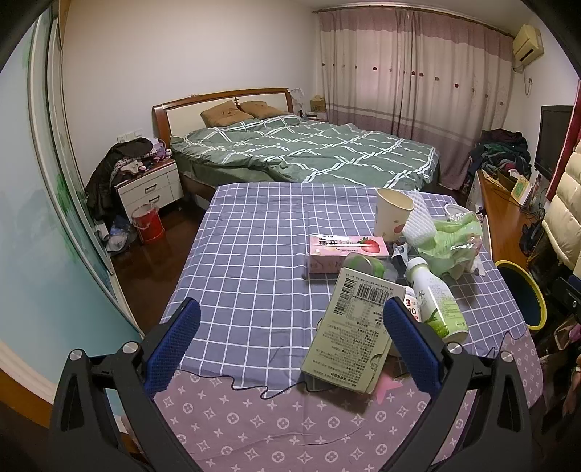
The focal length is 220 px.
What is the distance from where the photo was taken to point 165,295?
1.22m

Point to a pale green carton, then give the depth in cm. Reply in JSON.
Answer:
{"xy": [354, 330], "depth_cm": 20.5}

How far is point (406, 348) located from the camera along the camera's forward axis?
78 millimetres

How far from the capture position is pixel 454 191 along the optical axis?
92.31 inches

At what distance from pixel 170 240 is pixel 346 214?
1.59 m

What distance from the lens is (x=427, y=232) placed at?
1.178 feet

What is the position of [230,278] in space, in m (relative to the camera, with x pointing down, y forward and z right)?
(0.061, 0.340, -0.091)

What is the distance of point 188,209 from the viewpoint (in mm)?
2016

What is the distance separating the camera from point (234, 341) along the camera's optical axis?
0.832ft

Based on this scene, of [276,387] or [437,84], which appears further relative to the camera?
[437,84]

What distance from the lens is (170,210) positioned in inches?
76.90

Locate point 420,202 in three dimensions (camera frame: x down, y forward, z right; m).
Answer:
(-0.080, 0.411, 0.281)

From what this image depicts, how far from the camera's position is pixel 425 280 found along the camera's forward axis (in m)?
0.27

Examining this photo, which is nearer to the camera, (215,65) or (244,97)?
(215,65)

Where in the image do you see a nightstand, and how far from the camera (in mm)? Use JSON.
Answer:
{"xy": [148, 188], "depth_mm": 1609}

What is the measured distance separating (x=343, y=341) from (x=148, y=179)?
194.5 centimetres

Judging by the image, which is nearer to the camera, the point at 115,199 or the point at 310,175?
the point at 310,175

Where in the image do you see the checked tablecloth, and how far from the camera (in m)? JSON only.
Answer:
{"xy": [246, 276], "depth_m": 0.344}

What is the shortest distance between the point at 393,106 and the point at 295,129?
1.63 m

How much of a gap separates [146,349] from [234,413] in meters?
0.19
